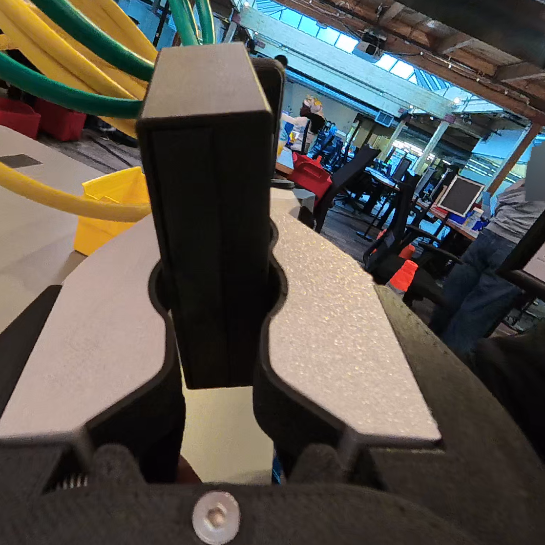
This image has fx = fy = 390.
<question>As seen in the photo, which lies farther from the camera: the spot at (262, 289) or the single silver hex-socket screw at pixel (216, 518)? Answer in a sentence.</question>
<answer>The spot at (262, 289) sits farther back.</answer>
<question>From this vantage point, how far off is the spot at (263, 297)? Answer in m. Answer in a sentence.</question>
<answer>That's 0.099 metres.</answer>
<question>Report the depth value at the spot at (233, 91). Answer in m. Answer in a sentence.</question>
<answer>The camera is 0.076 metres from the spot at (233, 91).</answer>
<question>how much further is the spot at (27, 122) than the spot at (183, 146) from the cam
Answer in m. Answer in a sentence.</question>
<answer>Depth difference is 2.422 metres.</answer>
